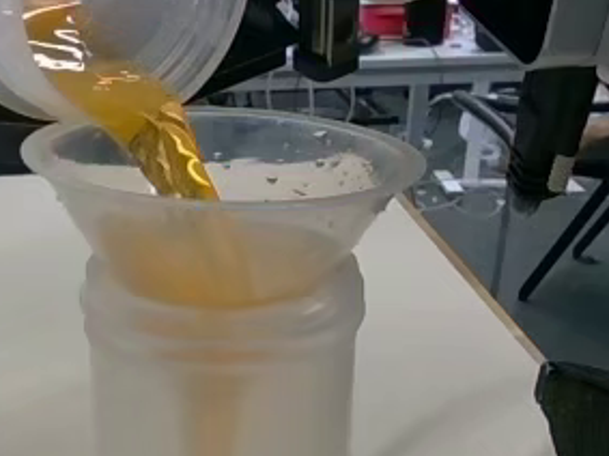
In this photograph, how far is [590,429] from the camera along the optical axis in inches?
3.64

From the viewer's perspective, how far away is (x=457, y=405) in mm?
335

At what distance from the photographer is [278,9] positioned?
14.9 centimetres

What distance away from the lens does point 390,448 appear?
0.986 ft

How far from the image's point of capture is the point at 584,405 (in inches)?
3.73

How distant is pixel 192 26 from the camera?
13.8cm

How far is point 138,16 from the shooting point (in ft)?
0.442

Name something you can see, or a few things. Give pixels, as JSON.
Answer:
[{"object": "orange liquid", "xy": [151, 138]}, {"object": "funnel", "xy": [231, 190]}]

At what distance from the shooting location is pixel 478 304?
17.13 inches
